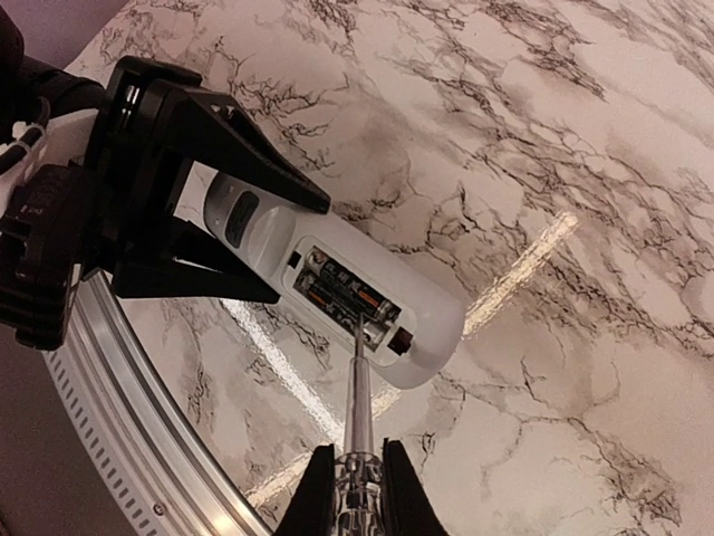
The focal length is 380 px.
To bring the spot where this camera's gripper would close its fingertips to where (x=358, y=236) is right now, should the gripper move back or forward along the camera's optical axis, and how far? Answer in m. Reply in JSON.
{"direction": "forward", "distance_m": 0.065}

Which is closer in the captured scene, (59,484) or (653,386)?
(653,386)

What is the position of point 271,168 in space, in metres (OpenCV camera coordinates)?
(-0.030, -0.038, 0.146)

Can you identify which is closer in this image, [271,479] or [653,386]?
[653,386]

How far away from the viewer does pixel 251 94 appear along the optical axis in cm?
28.9

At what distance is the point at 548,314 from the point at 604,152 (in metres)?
0.12

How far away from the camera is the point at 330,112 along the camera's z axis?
10.50 inches

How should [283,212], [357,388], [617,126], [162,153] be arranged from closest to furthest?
[357,388] → [162,153] → [283,212] → [617,126]

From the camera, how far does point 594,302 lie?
0.20 m

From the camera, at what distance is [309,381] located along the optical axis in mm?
235

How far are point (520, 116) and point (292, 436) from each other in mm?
261

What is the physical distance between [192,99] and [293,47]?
20.9 cm

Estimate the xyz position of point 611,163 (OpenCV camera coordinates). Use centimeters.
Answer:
(17.6, -6.8, 21.0)

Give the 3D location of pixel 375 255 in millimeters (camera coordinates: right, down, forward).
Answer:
(11, -4, 153)

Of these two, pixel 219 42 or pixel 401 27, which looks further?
pixel 219 42

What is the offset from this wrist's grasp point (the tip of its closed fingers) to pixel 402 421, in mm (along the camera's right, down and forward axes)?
(30, 42, 123)

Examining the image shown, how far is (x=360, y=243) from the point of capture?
0.16 metres

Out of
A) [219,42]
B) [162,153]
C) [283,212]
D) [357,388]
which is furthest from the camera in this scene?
[219,42]

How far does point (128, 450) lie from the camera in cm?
26.0

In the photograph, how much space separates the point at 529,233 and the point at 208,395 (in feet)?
0.79

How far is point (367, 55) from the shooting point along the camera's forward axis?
269 millimetres

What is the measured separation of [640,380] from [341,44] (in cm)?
32.6

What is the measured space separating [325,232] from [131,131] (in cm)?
8.9

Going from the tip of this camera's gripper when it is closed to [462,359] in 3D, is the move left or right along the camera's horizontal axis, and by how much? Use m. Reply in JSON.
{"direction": "right", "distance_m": 0.065}

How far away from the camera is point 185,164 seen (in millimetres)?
179

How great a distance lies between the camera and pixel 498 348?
0.693 feet

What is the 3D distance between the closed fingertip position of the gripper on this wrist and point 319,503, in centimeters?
3.0
